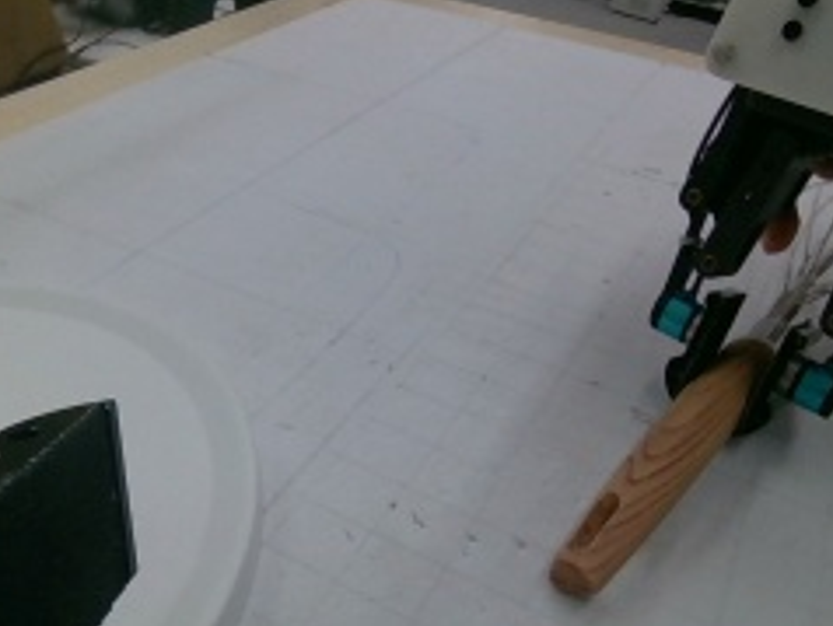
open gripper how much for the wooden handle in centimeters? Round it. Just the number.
2

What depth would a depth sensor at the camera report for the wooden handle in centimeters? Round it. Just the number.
22

